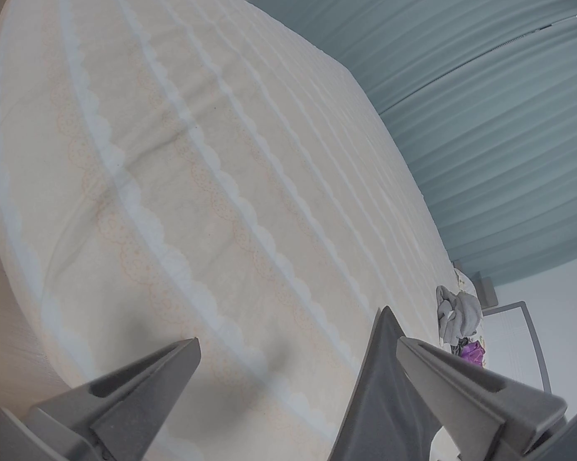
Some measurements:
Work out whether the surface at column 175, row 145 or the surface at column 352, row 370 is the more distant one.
the surface at column 352, row 370

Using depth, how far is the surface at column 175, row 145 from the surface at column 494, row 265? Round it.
about 2.13 m

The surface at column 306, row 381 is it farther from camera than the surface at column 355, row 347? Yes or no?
no

